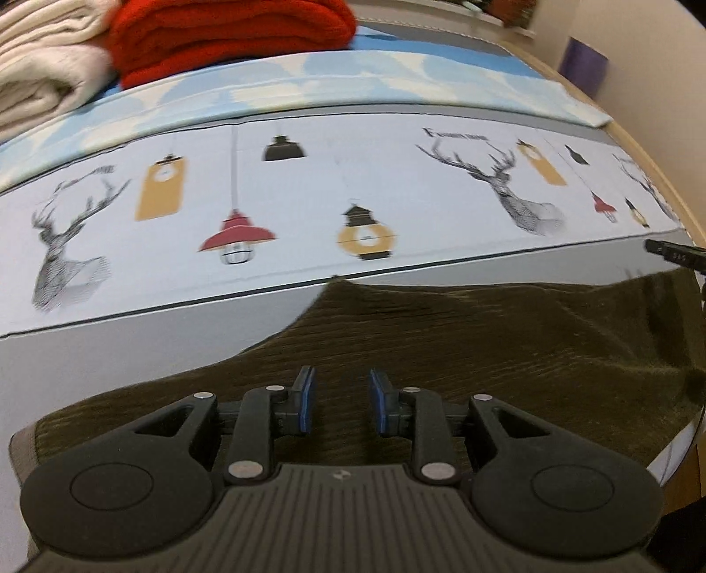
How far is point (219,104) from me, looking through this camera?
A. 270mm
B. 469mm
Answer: B.
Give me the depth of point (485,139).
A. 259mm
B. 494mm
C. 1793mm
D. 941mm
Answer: B.
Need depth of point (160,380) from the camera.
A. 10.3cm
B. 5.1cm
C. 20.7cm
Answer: C.
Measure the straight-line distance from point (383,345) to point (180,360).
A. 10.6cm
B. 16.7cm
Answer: B.
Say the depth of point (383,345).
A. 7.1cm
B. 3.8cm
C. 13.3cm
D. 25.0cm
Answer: D.
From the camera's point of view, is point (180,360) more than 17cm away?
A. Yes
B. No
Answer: A.
